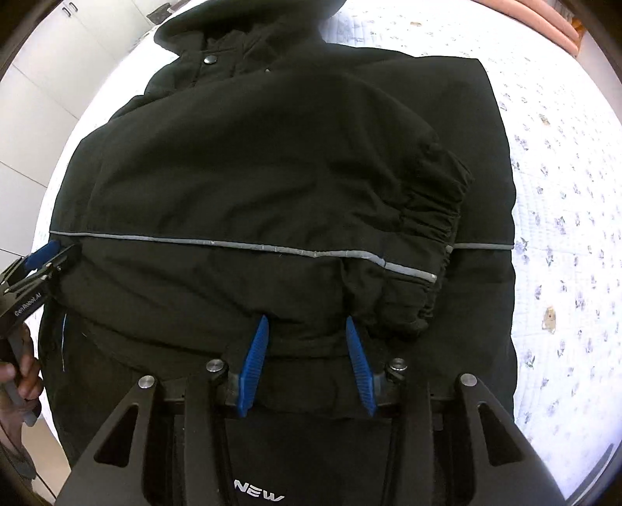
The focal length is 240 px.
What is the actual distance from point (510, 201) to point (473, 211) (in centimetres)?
4.4

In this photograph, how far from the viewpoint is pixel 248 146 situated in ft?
0.46

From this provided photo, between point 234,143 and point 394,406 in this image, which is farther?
point 234,143

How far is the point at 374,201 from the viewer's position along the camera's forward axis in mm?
135

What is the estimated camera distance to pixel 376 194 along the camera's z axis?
137mm

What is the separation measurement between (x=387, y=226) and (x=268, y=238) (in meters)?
0.07

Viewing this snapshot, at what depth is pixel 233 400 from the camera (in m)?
0.06

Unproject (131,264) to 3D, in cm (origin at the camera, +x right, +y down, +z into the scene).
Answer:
(-14.3, 0.4, 14.4)

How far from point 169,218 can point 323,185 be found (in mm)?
111

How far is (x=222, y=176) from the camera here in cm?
14.4

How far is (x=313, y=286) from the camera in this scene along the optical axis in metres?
0.13

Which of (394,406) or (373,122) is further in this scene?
(373,122)

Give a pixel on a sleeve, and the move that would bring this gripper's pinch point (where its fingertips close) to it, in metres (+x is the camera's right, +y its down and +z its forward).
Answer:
(389, 218), offset (0.044, -0.060, 0.003)

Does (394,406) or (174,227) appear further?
(174,227)

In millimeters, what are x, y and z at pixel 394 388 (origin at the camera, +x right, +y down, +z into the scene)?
(29, 46, 70)

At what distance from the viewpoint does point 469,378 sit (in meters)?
0.07

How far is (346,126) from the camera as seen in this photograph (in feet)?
0.43

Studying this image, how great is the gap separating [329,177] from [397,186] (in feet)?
0.14
